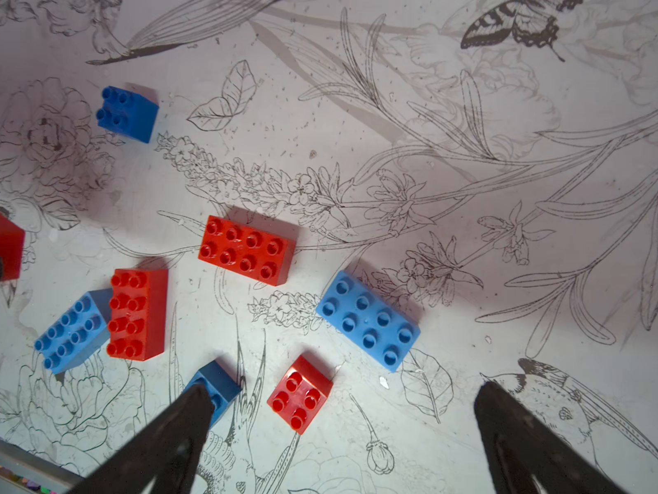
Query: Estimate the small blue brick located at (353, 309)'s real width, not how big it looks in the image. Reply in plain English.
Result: In reality, the small blue brick located at (353, 309) is 3.2 centimetres wide.
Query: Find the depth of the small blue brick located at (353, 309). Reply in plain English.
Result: From the lens, the small blue brick located at (353, 309) is about 18.4 centimetres away.
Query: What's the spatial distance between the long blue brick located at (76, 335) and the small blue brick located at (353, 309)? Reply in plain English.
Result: The actual distance between the long blue brick located at (76, 335) and the small blue brick located at (353, 309) is close to 22.2 centimetres.
